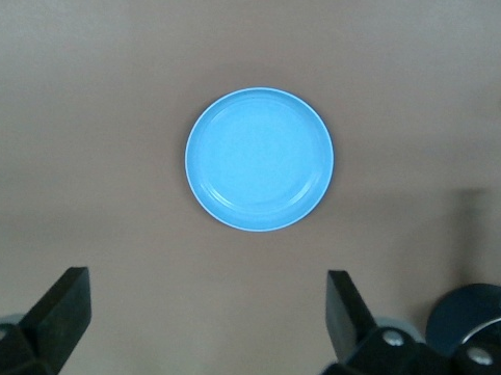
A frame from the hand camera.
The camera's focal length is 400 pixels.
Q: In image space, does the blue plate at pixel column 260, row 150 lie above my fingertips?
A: Yes
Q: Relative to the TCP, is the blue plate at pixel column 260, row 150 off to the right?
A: Yes
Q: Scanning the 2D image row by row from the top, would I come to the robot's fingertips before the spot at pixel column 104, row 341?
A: Yes
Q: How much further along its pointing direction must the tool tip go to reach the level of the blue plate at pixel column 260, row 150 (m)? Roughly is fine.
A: ~0.39 m
